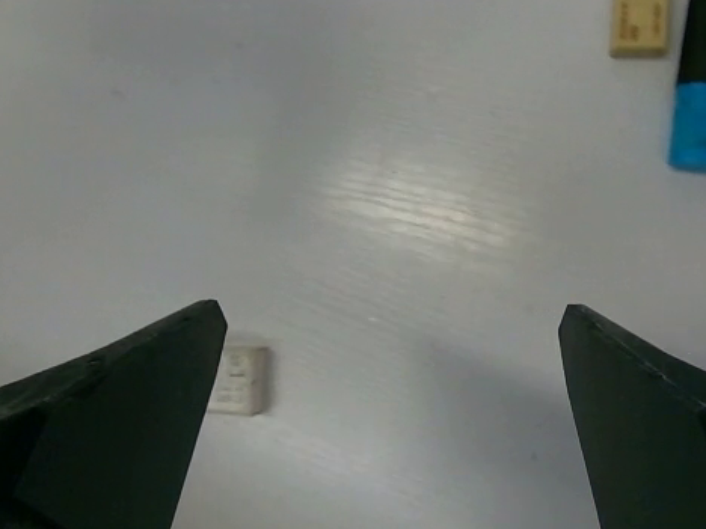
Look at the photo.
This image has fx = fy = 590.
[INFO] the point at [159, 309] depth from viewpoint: 0.319 metres.
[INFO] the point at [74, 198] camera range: 0.342 metres.
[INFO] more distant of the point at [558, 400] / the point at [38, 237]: The point at [38, 237].
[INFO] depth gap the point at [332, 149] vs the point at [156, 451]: 0.169 metres.
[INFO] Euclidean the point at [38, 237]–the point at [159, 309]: 0.091 metres.
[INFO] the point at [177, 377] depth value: 0.128 metres.
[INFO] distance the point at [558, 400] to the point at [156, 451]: 0.180 metres.
